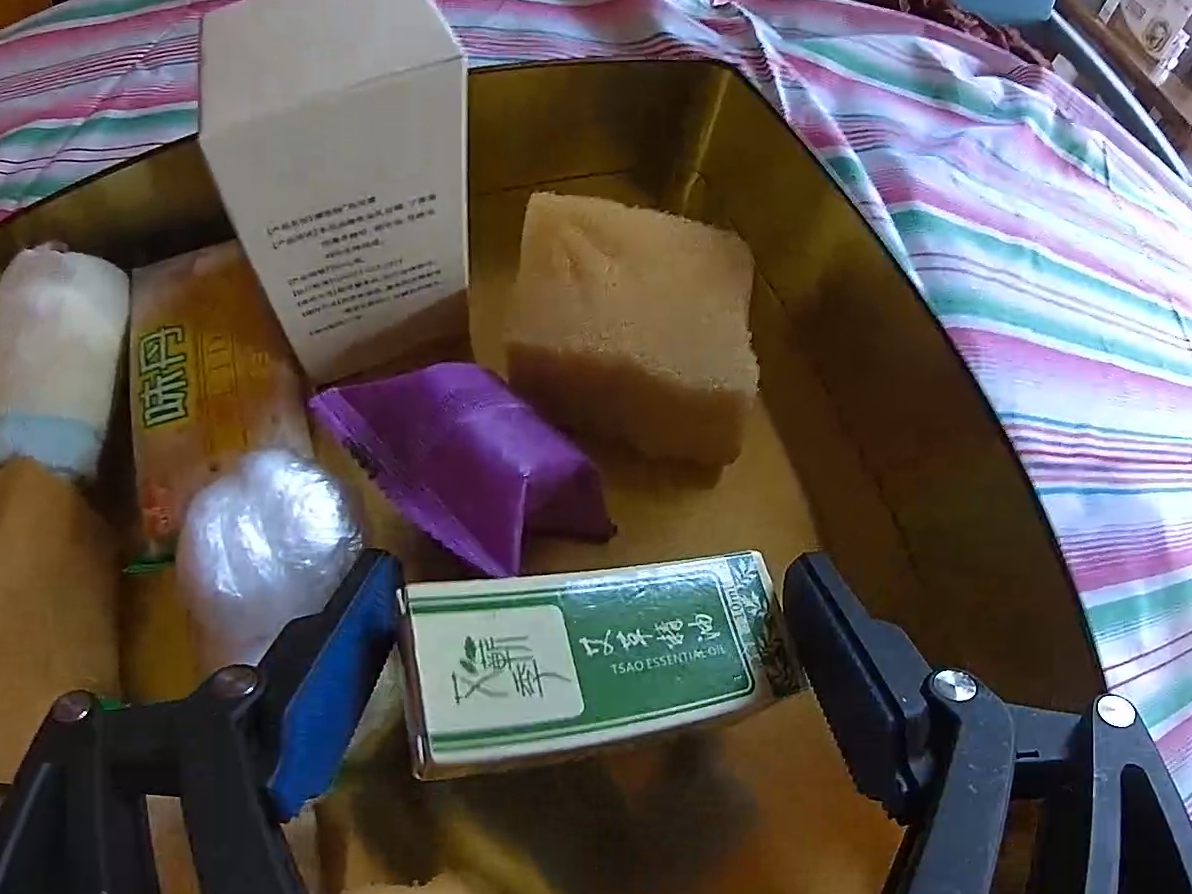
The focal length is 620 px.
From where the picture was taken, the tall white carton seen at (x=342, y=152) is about 10.2 cm away.
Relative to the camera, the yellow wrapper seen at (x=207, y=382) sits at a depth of 14.1 cm.
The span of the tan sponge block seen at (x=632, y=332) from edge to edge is 6.3 cm.
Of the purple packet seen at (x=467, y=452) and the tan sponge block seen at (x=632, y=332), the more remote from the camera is the tan sponge block.
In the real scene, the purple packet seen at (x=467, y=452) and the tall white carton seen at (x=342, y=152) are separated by 6.3 cm, point to point.
